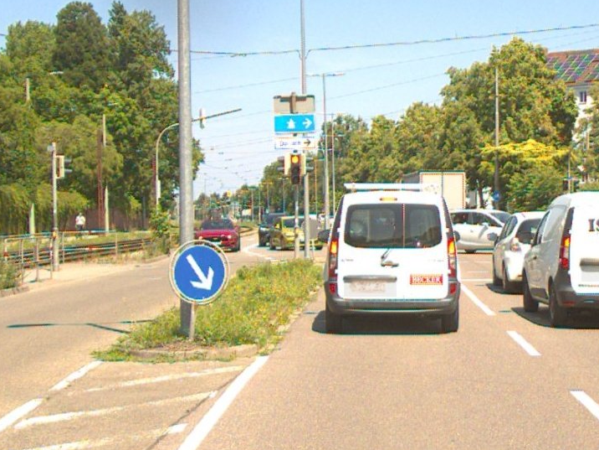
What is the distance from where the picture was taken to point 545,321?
1908 cm

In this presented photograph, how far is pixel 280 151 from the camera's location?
136 ft

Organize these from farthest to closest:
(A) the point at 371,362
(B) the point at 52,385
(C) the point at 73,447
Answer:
(A) the point at 371,362 > (B) the point at 52,385 > (C) the point at 73,447

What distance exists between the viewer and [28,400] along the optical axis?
461 inches

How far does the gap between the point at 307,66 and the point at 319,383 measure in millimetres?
29721

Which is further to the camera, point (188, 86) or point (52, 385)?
point (188, 86)

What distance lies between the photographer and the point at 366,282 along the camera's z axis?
17185 millimetres

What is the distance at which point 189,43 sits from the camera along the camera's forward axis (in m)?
15.5

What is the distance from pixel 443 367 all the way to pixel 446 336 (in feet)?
10.2

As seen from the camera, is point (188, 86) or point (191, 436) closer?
point (191, 436)

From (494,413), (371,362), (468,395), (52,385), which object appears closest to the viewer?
(494,413)

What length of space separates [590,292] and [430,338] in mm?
2660

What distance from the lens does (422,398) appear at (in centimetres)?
1118

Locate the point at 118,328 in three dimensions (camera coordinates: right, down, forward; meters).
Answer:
(-2.49, 1.36, 18.96)

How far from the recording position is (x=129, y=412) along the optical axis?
35.2ft

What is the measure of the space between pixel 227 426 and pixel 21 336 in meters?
8.98

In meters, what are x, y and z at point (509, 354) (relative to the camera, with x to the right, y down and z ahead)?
(2.29, 1.35, 14.62)

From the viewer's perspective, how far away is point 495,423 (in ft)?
32.8

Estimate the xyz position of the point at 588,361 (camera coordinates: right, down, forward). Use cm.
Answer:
(304, 137, 1404)

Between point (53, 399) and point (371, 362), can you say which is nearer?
point (53, 399)

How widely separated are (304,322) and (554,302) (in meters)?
3.50

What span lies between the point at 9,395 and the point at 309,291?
44.2 feet

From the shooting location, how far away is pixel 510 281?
25.7 metres
